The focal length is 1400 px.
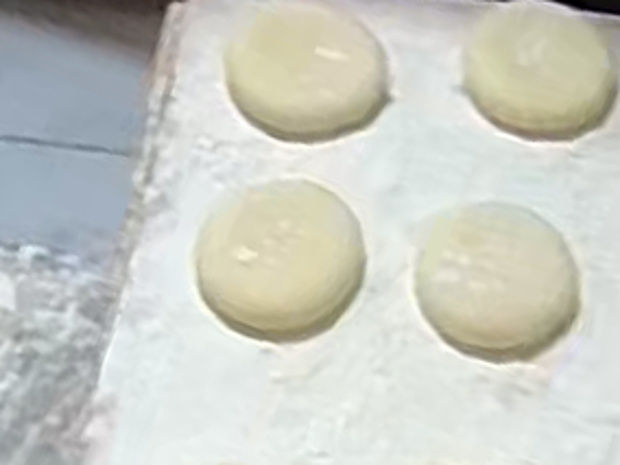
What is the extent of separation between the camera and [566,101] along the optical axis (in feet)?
1.968

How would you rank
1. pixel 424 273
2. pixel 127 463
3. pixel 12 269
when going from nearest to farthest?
pixel 127 463, pixel 424 273, pixel 12 269

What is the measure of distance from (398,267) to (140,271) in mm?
103

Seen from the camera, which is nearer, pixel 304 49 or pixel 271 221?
pixel 271 221

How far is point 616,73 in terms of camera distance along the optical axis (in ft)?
2.016

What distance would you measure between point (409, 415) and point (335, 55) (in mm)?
169

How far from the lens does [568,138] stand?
0.598 m

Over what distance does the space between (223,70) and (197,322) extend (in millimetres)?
124

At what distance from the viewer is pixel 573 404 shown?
52.8cm

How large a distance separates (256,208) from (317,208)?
0.024 m

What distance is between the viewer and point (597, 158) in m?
0.591

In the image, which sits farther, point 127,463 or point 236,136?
point 236,136

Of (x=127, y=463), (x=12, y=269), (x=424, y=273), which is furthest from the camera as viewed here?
(x=12, y=269)

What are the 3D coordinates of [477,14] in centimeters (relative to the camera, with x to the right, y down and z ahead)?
(7.5, -9.7, 62.4)

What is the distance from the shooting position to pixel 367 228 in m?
0.575

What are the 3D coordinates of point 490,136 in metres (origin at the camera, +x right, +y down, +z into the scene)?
(0.076, -0.041, 0.596)

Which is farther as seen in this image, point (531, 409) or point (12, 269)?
point (12, 269)

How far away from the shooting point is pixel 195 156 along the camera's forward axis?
0.582 m

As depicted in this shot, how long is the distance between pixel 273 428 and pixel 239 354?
0.034m

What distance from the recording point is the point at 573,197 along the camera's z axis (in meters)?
0.579

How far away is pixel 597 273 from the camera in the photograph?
21.97 inches

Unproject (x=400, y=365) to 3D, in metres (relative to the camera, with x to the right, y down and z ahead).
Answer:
(0.034, 0.050, 0.533)

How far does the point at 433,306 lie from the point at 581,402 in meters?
0.066
